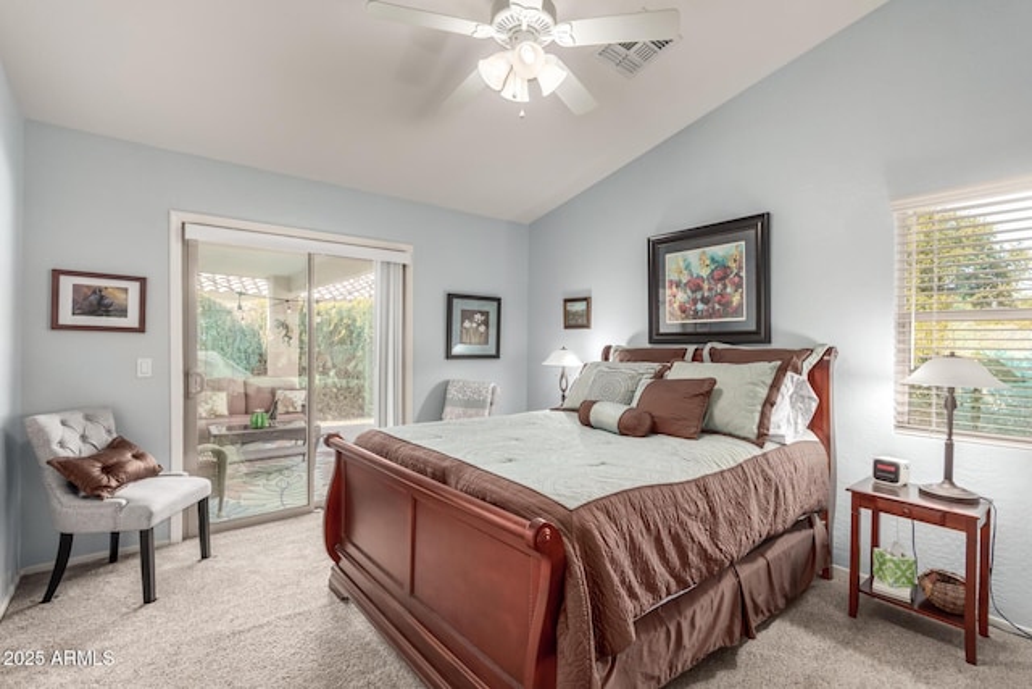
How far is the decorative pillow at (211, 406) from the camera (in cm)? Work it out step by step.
Edge pixels: (197, 404), (228, 404)
Real size ~ 21.4 cm
Apparent size = 228 - 197 = 31 px
Focal length ~ 500 px
Depth = focal length * real size / apparent size = 500 * 21.4 / 31 = 345.2 cm
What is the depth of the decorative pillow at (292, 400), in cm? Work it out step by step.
Edge pixels: (275, 400), (307, 400)
Real size ~ 24.1 cm
Apparent size = 307 - 275 = 32 px
Depth = focal length * real size / apparent size = 500 * 24.1 / 32 = 376.6 cm
